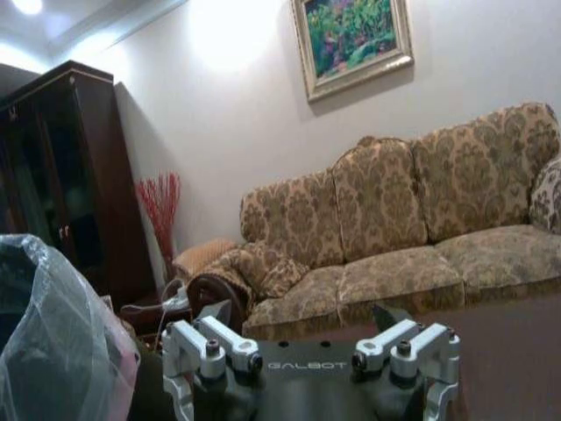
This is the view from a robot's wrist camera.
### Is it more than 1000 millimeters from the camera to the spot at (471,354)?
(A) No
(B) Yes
(A) No

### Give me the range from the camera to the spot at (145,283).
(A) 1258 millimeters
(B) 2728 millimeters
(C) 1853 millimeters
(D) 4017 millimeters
(B) 2728 millimeters

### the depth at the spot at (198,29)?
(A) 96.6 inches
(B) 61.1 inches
(A) 96.6 inches

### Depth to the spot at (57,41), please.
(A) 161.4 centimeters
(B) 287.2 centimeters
(B) 287.2 centimeters

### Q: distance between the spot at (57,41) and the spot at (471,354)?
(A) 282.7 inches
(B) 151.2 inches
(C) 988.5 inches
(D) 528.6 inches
(B) 151.2 inches

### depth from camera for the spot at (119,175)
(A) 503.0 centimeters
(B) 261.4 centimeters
(B) 261.4 centimeters

